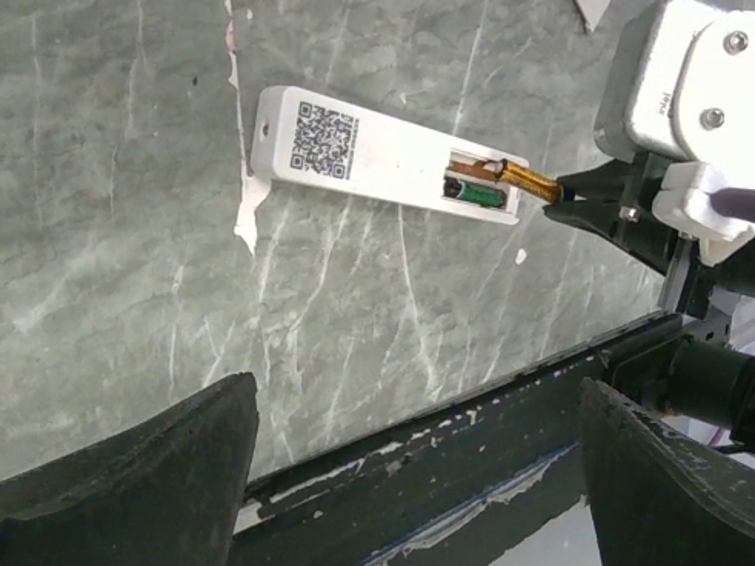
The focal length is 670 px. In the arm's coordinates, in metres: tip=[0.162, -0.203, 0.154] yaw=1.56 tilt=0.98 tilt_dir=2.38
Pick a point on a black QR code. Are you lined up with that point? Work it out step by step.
Black QR code: pixel (323, 125)
Spot straight below the gripper: (151, 294)
Offset right in the picture ≈ 0.062 m
Offset up in the picture ≈ 0.063 m
Picture right, in the arm's axes = (cos(yaw), sin(yaw)) = (cos(1.56), sin(1.56)) = (0.011, 1.000)
Picture up, in the arm's axes = (-sin(yaw), cos(yaw)) = (-1.000, 0.011)
Move = offset right × picture right + offset up × picture up = 0.062 × (0.011, 1.000) + 0.063 × (-1.000, 0.011) = (-0.062, 0.063) m
Target = tip + move = (0.162, -0.203) + (-0.062, 0.063) = (0.100, -0.140) m
Distance to move = √((-0.062)² + 0.063²) = 0.088 m
Lined up (within 0.02 m)? 0.088 ≥ 0.02, so no
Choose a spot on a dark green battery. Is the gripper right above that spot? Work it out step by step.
Dark green battery: pixel (486, 197)
Spot straight below the gripper: (151, 294)
Offset right in the picture ≈ 0.161 m
Offset up in the picture ≈ 0.031 m
Picture right, in the arm's axes = (cos(yaw), sin(yaw)) = (cos(1.56), sin(1.56)) = (0.011, 1.000)
Picture up, in the arm's axes = (-sin(yaw), cos(yaw)) = (-1.000, 0.011)
Move = offset right × picture right + offset up × picture up = 0.161 × (0.011, 1.000) + 0.031 × (-1.000, 0.011) = (-0.029, 0.161) m
Target = tip + move = (0.162, -0.203) + (-0.029, 0.161) = (0.133, -0.042) m
Distance to move = √((-0.029)² + 0.161²) = 0.164 m
Lined up (within 0.02 m)? 0.164 ≥ 0.02, so no
